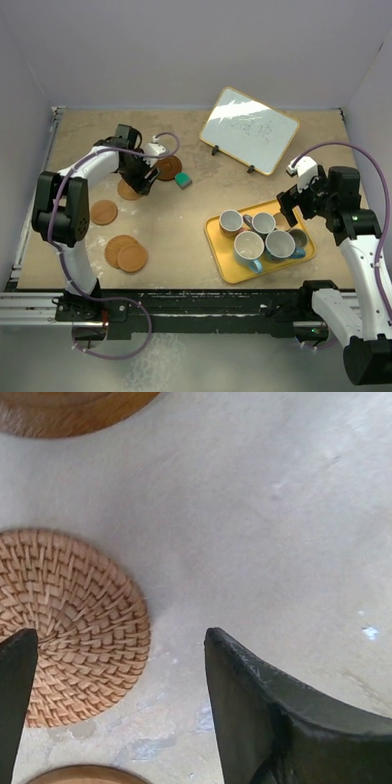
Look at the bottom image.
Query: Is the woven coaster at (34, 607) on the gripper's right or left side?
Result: left
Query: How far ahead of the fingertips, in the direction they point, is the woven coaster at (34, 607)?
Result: 2.0 centimeters
